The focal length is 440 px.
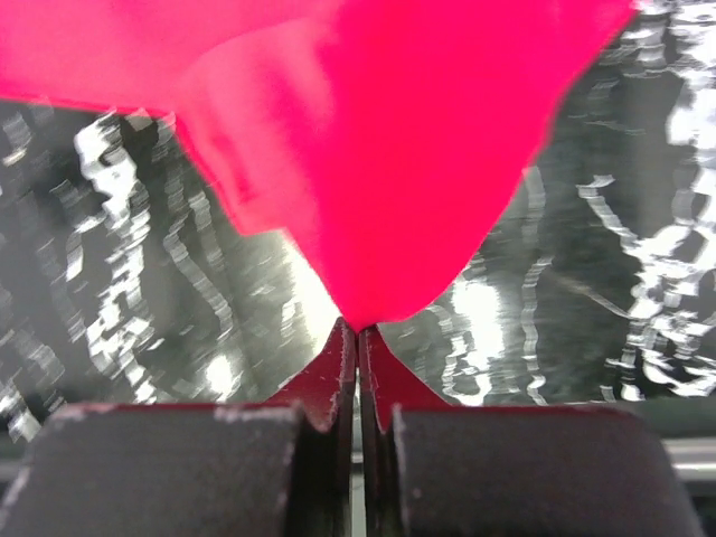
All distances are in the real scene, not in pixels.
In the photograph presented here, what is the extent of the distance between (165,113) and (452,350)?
0.205 m

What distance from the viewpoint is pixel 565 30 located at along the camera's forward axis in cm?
18.9

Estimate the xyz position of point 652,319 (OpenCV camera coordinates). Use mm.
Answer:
(149, 24, 223)

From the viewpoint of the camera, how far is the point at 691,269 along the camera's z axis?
0.697 feet

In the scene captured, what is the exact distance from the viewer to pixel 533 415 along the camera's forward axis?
1.32 inches

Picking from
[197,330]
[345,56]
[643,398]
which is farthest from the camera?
[197,330]

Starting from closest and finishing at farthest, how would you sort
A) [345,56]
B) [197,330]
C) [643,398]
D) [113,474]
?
[113,474]
[345,56]
[643,398]
[197,330]

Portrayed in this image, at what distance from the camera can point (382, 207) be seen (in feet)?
0.672

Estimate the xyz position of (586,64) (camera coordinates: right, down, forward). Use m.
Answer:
(0.101, -0.094, 0.195)

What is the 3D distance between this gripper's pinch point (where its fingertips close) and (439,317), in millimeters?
104

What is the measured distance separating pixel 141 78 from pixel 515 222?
210 millimetres

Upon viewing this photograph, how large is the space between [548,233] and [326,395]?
0.175 meters

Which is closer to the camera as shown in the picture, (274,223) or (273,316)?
(274,223)

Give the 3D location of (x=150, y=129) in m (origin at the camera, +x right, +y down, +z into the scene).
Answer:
(-0.118, -0.080, 0.241)

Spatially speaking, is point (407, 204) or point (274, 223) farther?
point (274, 223)

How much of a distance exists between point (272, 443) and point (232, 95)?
8.33 inches

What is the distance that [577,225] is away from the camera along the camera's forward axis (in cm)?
21.6

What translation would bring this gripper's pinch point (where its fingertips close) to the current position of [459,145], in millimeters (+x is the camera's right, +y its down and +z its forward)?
(47, -78, 54)

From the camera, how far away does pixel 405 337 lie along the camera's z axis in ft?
0.823

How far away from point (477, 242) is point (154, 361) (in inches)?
8.66

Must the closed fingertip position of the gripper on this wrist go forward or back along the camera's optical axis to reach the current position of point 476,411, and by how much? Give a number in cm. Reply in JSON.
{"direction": "back", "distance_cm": 11.5}

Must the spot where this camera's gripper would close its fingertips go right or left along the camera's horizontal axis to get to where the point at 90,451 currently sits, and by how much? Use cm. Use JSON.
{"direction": "left", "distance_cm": 1.8}

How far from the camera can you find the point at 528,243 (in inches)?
8.77

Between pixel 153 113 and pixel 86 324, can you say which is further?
pixel 86 324

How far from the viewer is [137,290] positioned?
275 mm

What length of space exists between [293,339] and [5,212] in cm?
20.2

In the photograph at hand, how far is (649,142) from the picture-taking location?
0.199 m
